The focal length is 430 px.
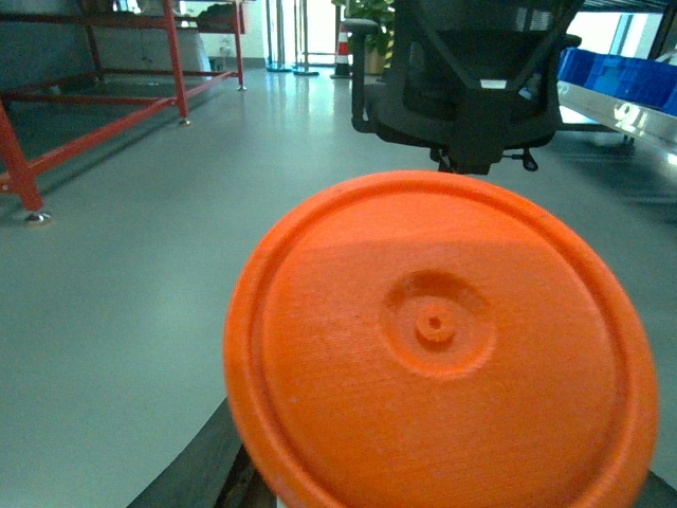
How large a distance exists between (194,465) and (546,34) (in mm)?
1149

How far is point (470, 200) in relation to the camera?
2.72 inches

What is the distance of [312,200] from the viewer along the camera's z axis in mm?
69

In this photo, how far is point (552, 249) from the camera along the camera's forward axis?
0.066 m

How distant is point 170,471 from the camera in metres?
0.067

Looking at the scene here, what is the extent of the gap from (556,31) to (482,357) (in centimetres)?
112.9

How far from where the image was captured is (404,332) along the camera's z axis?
69 millimetres

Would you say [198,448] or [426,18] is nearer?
[198,448]

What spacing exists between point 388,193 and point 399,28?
3.542ft

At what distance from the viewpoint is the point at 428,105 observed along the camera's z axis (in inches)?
41.40

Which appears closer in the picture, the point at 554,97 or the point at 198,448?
the point at 198,448

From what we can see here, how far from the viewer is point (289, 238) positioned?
6.7 cm

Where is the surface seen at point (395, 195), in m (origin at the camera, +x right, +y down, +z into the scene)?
(0.008, -0.011, 0.069)

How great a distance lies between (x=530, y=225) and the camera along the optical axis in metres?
0.067

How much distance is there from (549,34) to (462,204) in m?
1.110

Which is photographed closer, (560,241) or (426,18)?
(560,241)

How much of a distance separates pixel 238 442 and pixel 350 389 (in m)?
0.021

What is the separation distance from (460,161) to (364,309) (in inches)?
40.82

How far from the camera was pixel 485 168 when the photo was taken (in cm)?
106.3

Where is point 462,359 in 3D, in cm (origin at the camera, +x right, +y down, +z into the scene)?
(1.9, 1.5, 6.9)

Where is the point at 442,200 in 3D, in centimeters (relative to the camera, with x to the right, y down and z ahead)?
(1.5, -1.0, 6.9)
